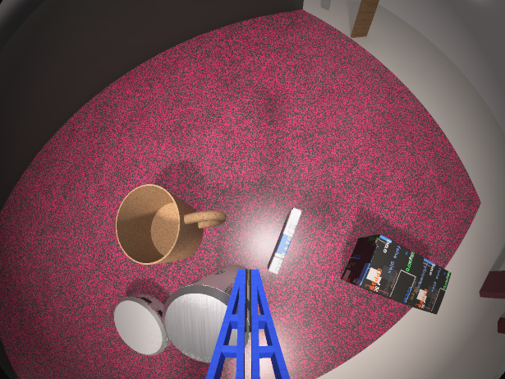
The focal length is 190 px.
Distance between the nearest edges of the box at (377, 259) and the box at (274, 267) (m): 0.083m
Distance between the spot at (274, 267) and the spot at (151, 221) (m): 0.172m
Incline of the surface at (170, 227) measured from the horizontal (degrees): 0°
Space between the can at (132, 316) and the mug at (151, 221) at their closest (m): 0.059m
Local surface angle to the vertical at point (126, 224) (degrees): 0°
